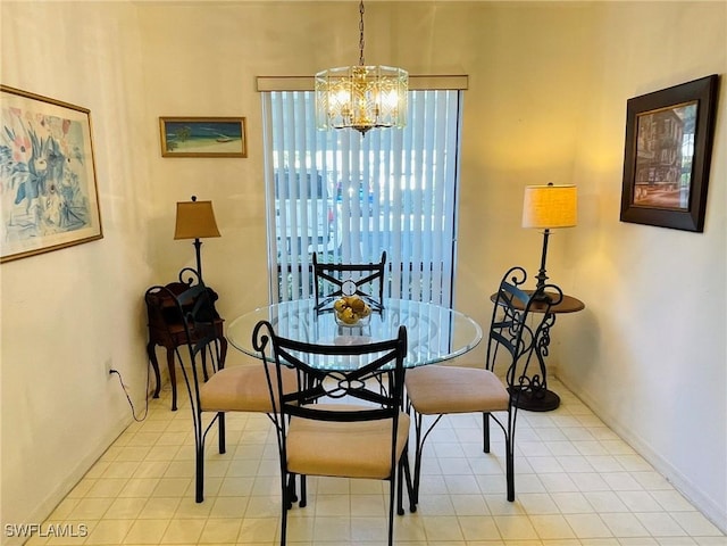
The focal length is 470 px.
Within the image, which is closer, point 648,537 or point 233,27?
point 648,537

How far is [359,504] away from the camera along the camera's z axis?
2.17 metres

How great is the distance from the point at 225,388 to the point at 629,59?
284 centimetres

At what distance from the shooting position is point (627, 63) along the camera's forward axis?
8.89 ft

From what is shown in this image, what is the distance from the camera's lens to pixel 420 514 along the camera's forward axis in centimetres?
211

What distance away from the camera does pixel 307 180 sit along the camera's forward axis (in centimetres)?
336

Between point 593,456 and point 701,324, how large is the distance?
0.92 meters

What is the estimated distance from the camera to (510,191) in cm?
338

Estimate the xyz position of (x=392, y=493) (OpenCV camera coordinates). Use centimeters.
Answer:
(11, 80, 171)

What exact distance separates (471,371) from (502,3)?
2423mm

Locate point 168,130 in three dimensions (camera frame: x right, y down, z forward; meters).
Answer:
(-1.34, -0.98, 3.22)

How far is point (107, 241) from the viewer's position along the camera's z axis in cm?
271

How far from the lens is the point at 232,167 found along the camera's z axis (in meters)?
3.31

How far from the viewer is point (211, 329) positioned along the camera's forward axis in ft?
8.38

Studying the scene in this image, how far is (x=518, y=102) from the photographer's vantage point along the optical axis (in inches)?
128

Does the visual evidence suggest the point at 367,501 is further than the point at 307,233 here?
No

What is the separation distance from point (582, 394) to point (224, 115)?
3113 mm

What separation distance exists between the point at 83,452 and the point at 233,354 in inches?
51.4

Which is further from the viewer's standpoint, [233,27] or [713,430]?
[233,27]

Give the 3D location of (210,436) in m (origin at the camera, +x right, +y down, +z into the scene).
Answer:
(-0.90, 0.96, 2.78)

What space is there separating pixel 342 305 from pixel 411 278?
1233mm
